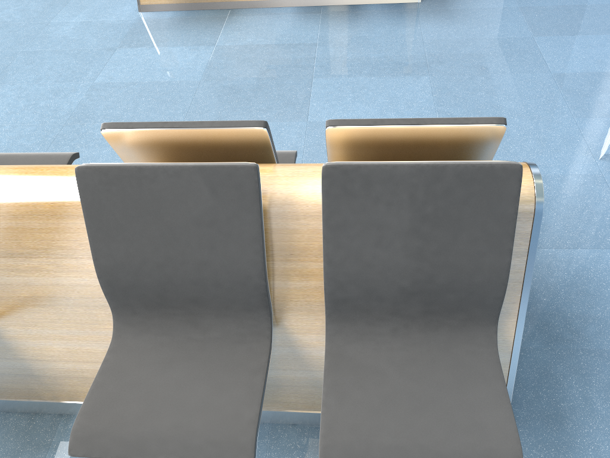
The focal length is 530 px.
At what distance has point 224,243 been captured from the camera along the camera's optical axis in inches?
56.4

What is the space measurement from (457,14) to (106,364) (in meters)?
3.54

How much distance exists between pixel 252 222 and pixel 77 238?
552 mm

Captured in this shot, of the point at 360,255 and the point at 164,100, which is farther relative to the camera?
the point at 164,100

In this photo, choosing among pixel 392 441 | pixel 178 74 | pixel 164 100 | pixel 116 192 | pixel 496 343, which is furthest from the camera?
pixel 178 74

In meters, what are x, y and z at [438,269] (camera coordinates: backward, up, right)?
(-1.40, -0.11, 0.35)

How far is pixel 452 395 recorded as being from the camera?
1.40 meters

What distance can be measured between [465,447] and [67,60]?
3715 mm

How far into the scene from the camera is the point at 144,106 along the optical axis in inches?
129

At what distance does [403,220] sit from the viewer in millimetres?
1360

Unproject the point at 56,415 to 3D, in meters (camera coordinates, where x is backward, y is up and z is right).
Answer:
(-1.86, -0.66, -0.88)

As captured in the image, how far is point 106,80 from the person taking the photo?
3558 millimetres

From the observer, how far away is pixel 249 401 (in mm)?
1419

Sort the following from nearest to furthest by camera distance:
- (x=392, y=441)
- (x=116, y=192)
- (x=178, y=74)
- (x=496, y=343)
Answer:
(x=392, y=441), (x=116, y=192), (x=496, y=343), (x=178, y=74)

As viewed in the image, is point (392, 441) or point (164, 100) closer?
point (392, 441)

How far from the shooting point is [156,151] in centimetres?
162

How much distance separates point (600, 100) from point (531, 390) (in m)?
1.98

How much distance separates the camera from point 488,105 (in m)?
3.05

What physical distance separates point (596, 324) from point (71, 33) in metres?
4.09

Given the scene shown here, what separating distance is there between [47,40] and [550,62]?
3.62 metres

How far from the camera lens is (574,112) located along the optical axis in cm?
295

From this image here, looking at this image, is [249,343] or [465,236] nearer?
[465,236]

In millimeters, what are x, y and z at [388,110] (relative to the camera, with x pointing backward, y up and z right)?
(-3085, 694, 485)
